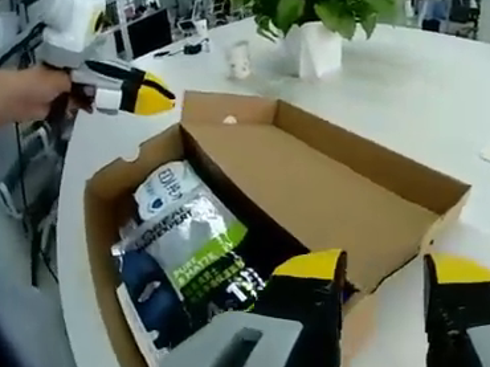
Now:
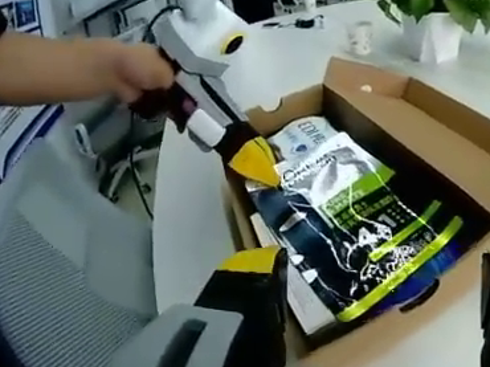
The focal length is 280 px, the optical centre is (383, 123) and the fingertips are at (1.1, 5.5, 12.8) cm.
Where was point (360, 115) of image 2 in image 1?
[211, 160]
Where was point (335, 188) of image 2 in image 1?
[187, 252]
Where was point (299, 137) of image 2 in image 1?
[157, 189]
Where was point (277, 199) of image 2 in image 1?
[135, 266]
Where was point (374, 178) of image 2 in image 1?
[223, 237]
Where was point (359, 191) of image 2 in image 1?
[210, 255]
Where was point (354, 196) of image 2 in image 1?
[204, 261]
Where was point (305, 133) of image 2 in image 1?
[162, 183]
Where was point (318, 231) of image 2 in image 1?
[172, 302]
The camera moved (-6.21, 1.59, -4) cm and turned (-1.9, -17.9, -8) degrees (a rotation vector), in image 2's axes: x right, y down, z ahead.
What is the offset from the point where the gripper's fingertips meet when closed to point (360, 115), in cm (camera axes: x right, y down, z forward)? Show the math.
In image 1: (211, 160)
Lens distortion: too large to triangulate
Depth ~ 30.1 cm
Right of the camera = (x - centre x) * depth / focal length = (360 - 383) * 30.1 / 280 = -2.5 cm
Down from the camera = (y - centre y) * depth / focal length = (115 - 123) * 30.1 / 280 = -0.9 cm
Offset = (right, down, depth) - fingertips = (-2.5, -0.9, 30.1) - (1.1, 5.5, 12.8) = (-3.6, -6.4, 17.3) cm
Between the fingers? no
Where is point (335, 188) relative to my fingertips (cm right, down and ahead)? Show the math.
In image 1: (187, 252)
Lens distortion: too large to triangulate
Depth ~ 23.2 cm
Right of the camera ~ -4.1 cm
Down from the camera ~ 5.6 cm
Offset = (right, down, depth) - fingertips = (-4.1, 5.6, 23.2) - (1.1, 5.5, 12.8) = (-5.2, 0.1, 10.4) cm
Between the fingers? no
